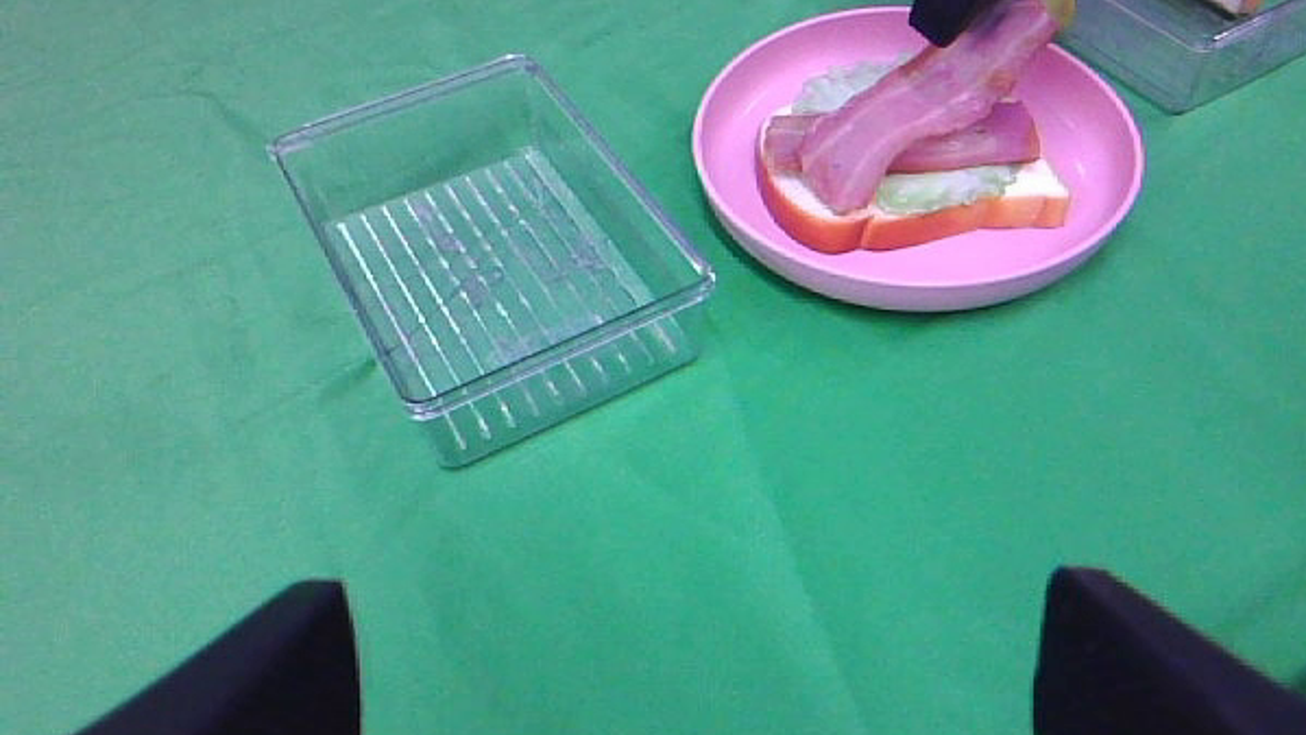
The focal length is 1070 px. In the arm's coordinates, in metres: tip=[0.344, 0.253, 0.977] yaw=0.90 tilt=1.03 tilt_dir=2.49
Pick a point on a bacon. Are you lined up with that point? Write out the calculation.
Bacon: at (947, 88)
Going straight down, the gripper lands: below the image
Error right in the image ≈ 0.114 m
Error up in the image ≈ 0.349 m
Image right, in the arm's axes = (cos(yaw), sin(yaw)) = (cos(0.90), sin(0.90)) = (0.622, 0.783)
Image up, in the arm's axes = (-sin(yaw), cos(yaw)) = (-0.783, 0.622)
Move = error right × image right + error up × image up = 0.114 × (0.622, 0.783) + 0.349 × (-0.783, 0.622) = (-0.202, 0.306) m
Target = tip + move = (0.344, 0.253) + (-0.202, 0.306) = (0.142, 0.559) m
Distance to move = √((-0.202)² + 0.306²) = 0.367 m
Lined up (within 0.02 m)? 0.367 ≥ 0.02, so no
